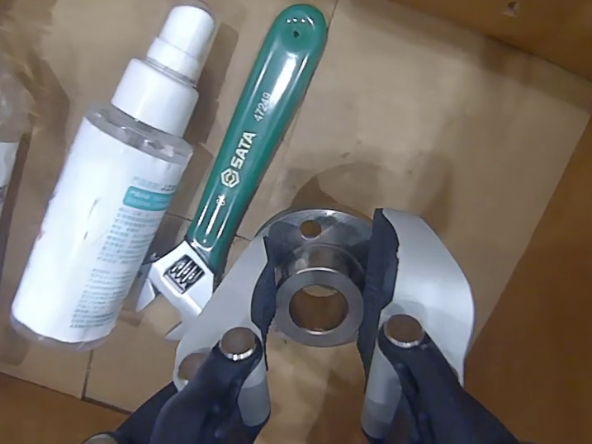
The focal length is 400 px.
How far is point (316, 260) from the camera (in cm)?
12.6
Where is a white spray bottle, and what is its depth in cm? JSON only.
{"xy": [111, 206], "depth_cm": 13.6}
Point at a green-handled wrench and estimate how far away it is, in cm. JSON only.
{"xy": [258, 131], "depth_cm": 15.5}
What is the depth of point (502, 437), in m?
0.073
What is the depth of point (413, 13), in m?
0.149
